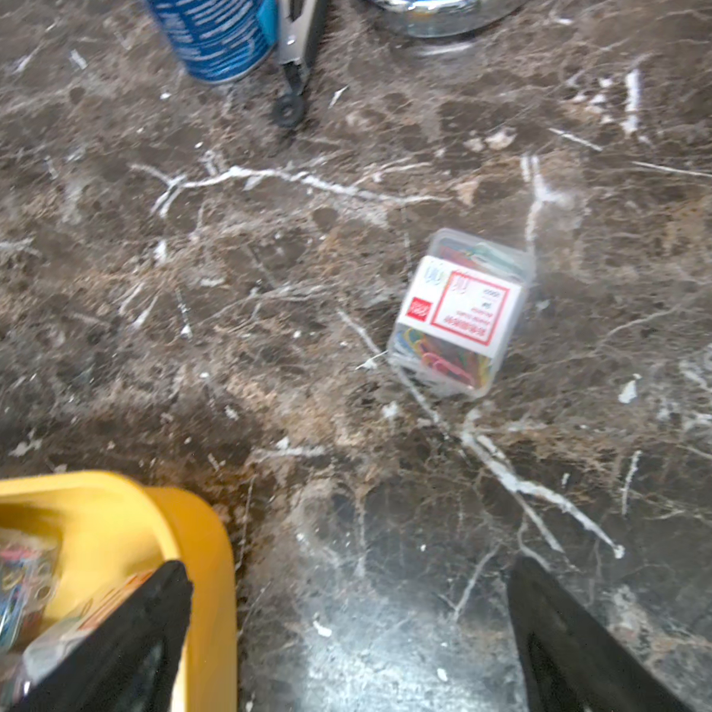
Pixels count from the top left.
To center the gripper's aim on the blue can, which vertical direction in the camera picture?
up
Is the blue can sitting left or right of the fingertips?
left
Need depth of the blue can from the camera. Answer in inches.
10.3 inches
